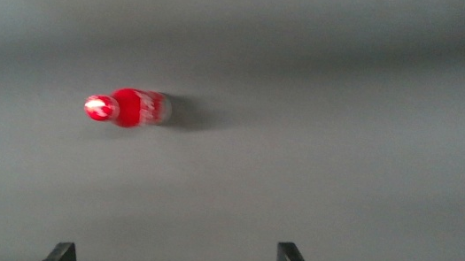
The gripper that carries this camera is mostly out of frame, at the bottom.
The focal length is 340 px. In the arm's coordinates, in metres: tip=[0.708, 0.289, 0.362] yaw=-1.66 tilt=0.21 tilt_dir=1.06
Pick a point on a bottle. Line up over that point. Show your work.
Bottle: at (130, 108)
Where the gripper would land: (236, 155)
Error right in the image ≈ -0.113 m
Error up in the image ≈ 0.071 m
Image right, in the arm's axes = (cos(yaw), sin(yaw)) = (cos(-1.66), sin(-1.66)) = (-0.089, -0.996)
Image up, in the arm's axes = (-sin(yaw), cos(yaw)) = (0.996, -0.089)
Move = error right × image right + error up × image up = -0.113 × (-0.089, -0.996) + 0.071 × (0.996, -0.089) = (0.081, 0.106) m
Target = tip + move = (0.708, 0.289) + (0.081, 0.106) = (0.789, 0.395) m
Distance to move = √(0.081² + 0.106²) = 0.133 m
Already lined up (within 0.02 m)? 0.133 ≥ 0.02, so no
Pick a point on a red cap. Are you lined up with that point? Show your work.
Red cap: at (100, 108)
Where the gripper would land: (236, 155)
Error right in the image ≈ -0.127 m
Error up in the image ≈ 0.071 m
Image right, in the arm's axes = (cos(yaw), sin(yaw)) = (cos(-1.66), sin(-1.66)) = (-0.089, -0.996)
Image up, in the arm's axes = (-sin(yaw), cos(yaw)) = (0.996, -0.089)
Move = error right × image right + error up × image up = -0.127 × (-0.089, -0.996) + 0.071 × (0.996, -0.089) = (0.082, 0.120) m
Target = tip + move = (0.708, 0.289) + (0.082, 0.120) = (0.790, 0.409) m
Distance to move = √(0.082² + 0.120²) = 0.145 m
Lined up (within 0.02 m)? 0.145 ≥ 0.02, so no
